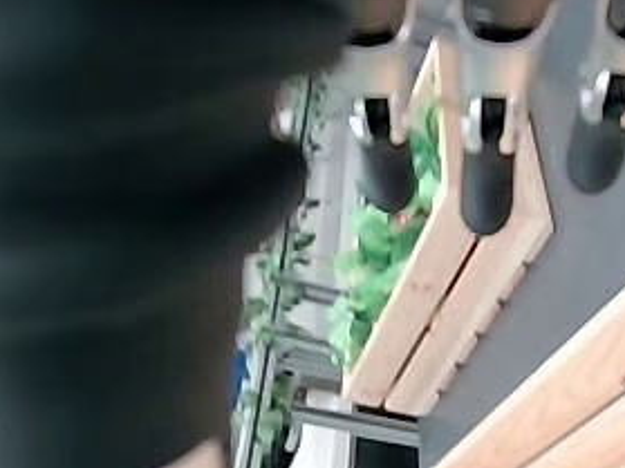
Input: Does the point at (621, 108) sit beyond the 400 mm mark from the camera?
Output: No.
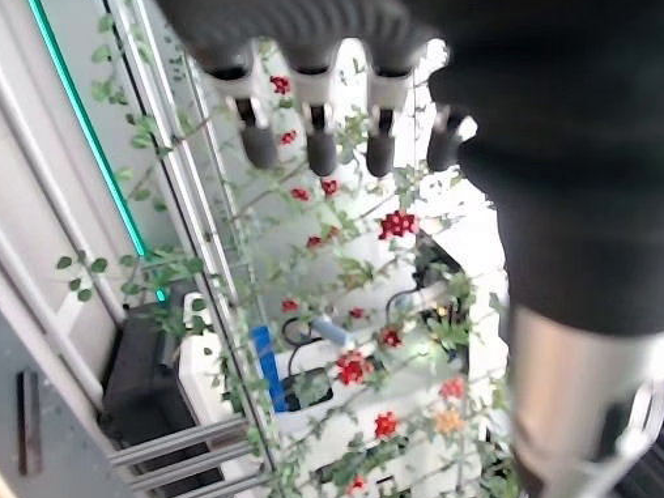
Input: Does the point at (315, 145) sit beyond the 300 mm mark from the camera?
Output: No.
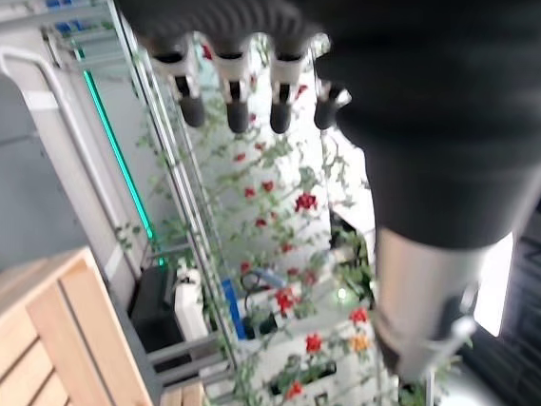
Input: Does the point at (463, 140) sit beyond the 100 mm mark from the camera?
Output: No.
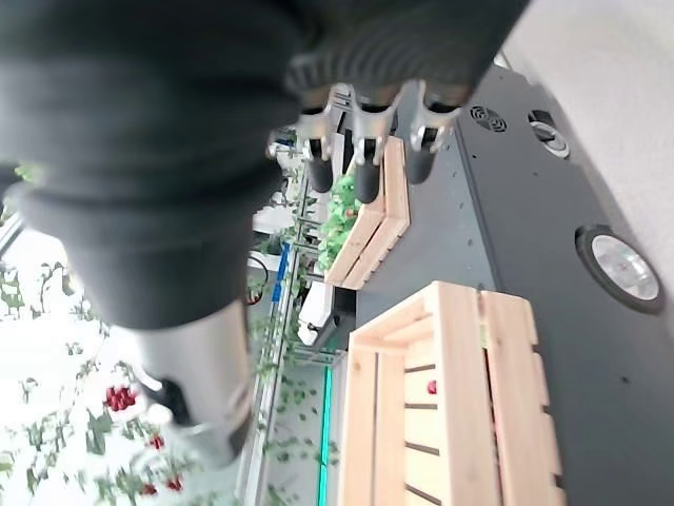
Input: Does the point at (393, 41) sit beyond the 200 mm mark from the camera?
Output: No.
